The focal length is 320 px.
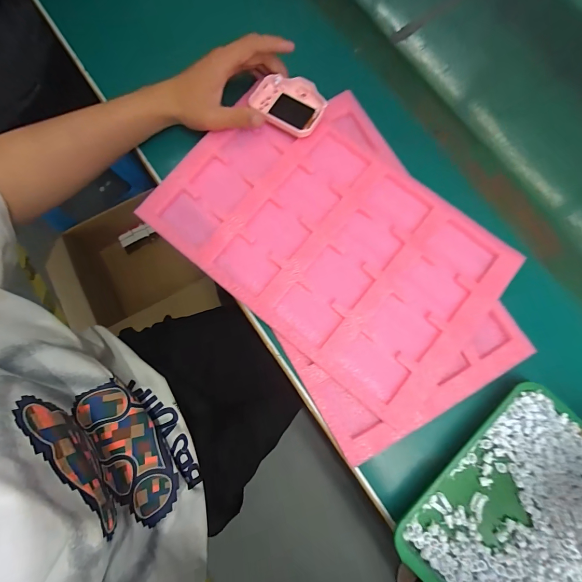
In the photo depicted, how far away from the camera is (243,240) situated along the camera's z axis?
0.352m

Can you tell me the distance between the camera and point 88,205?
1.250 meters

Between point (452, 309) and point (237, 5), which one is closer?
point (452, 309)

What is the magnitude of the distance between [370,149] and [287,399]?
0.423m

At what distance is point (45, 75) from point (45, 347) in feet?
1.984

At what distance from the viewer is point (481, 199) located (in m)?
0.407

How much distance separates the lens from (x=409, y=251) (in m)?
0.348

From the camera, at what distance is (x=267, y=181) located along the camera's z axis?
1.190 feet

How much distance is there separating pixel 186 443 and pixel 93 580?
215 millimetres

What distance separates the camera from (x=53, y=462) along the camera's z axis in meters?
0.249

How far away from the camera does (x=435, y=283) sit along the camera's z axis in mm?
340

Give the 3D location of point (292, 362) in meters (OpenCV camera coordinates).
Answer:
(0.001, 0.076, 0.340)

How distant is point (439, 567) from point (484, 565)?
0.149ft

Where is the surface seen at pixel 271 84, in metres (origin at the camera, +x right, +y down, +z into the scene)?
(-0.023, -0.245, 0.375)

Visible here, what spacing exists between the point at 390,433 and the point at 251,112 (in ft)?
1.234

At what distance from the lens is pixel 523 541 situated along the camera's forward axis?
310 mm

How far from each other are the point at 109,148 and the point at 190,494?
0.444m

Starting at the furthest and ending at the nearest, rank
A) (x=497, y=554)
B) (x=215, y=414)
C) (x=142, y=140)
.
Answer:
(x=215, y=414) > (x=142, y=140) > (x=497, y=554)

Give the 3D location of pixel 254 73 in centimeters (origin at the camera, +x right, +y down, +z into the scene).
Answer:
(-4.5, -27.0, 39.3)

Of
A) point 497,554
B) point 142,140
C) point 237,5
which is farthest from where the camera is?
point 237,5

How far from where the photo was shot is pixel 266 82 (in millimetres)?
375

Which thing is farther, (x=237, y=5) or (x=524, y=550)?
(x=237, y=5)

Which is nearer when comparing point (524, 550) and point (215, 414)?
point (524, 550)
